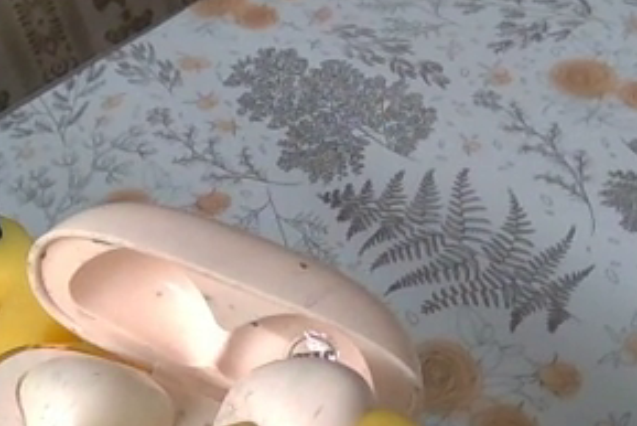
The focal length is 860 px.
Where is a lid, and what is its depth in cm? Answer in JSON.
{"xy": [179, 292], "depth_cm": 11.3}
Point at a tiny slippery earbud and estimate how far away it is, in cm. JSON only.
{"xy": [100, 418], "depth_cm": 9.9}
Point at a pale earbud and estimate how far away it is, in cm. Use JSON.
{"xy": [307, 402], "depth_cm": 8.8}
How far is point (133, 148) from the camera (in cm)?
56.9
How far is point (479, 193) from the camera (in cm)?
50.2
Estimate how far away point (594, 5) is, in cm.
61.3
